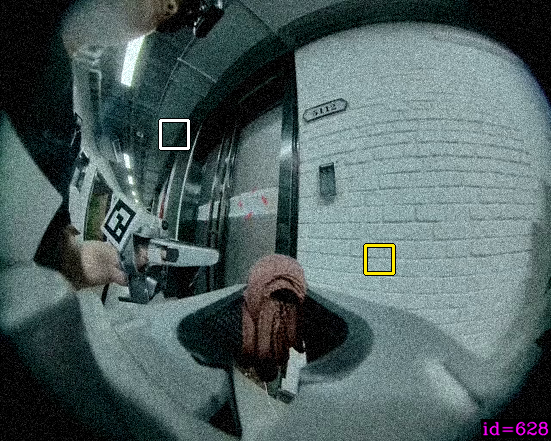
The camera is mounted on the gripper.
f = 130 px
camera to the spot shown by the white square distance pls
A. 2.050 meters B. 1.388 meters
A.
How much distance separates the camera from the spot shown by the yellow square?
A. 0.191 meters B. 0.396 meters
B.
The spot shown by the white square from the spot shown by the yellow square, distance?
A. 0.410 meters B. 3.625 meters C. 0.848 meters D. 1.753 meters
B.
